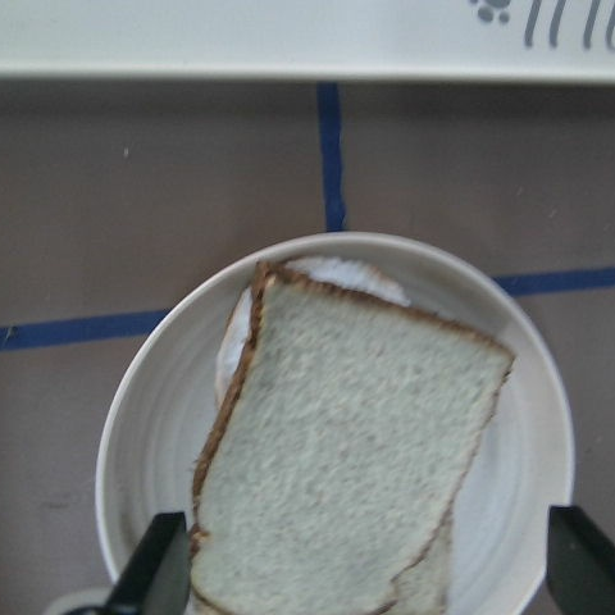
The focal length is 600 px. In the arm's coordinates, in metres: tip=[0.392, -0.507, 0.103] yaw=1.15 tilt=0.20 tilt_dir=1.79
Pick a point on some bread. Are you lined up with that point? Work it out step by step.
Bread: at (326, 486)
Spot straight below the gripper: (324, 462)
Offset right in the image ~ 0.001 m
Offset up in the image ~ -0.009 m
Image right, in the arm's axes = (cos(yaw), sin(yaw)) = (cos(1.15), sin(1.15)) = (0.408, 0.913)
Image up, in the arm's axes = (-sin(yaw), cos(yaw)) = (-0.913, 0.408)
Move = offset right * image right + offset up * image up = 0.001 * (0.408, 0.913) + (-0.009) * (-0.913, 0.408) = (0.009, -0.003) m
Goal = tip + move = (0.392, -0.507) + (0.009, -0.003) = (0.401, -0.510) m
Length of the move = sqrt(0.009**2 + (-0.003)**2) = 0.009 m
Lined up (within 0.02 m)? 0.009 < 0.02, so yes
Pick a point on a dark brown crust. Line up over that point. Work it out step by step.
Dark brown crust: at (269, 272)
Spot straight below the gripper: (324, 462)
Offset right in the image ~ -0.021 m
Offset up in the image ~ 0.071 m
Image right, in the arm's axes = (cos(yaw), sin(yaw)) = (cos(1.15), sin(1.15)) = (0.408, 0.913)
Image up, in the arm's axes = (-sin(yaw), cos(yaw)) = (-0.913, 0.408)
Move = offset right * image right + offset up * image up = -0.021 * (0.408, 0.913) + 0.071 * (-0.913, 0.408) = (-0.073, 0.010) m
Goal = tip + move = (0.392, -0.507) + (-0.073, 0.010) = (0.319, -0.497) m
Length of the move = sqrt((-0.073)**2 + 0.010**2) = 0.074 m
Lined up before moving (within 0.02 m)? 0.074 >= 0.02, so no
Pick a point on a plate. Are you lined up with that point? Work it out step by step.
Plate: at (164, 410)
Spot straight below the gripper: (324, 462)
Offset right in the image ~ -0.061 m
Offset up in the image ~ 0.019 m
Image right, in the arm's axes = (cos(yaw), sin(yaw)) = (cos(1.15), sin(1.15)) = (0.408, 0.913)
Image up, in the arm's axes = (-sin(yaw), cos(yaw)) = (-0.913, 0.408)
Move = offset right * image right + offset up * image up = -0.061 * (0.408, 0.913) + 0.019 * (-0.913, 0.408) = (-0.042, -0.048) m
Goal = tip + move = (0.392, -0.507) + (-0.042, -0.048) = (0.350, -0.555) m
Length of the move = sqrt((-0.042)**2 + (-0.048)**2) = 0.064 m
Lined up (within 0.02 m)? 0.064 >= 0.02, so no
